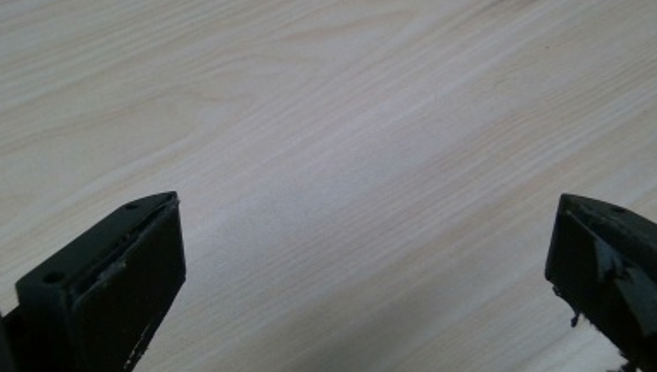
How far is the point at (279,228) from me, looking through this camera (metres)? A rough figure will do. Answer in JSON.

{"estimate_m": 0.15}

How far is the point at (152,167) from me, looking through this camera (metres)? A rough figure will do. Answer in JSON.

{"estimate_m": 0.16}

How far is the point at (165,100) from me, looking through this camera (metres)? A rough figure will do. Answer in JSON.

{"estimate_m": 0.18}

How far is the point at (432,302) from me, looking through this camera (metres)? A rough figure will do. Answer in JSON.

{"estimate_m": 0.14}

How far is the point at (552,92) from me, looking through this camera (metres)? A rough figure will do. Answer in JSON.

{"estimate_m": 0.17}

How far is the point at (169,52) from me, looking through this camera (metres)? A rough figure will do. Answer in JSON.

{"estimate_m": 0.19}

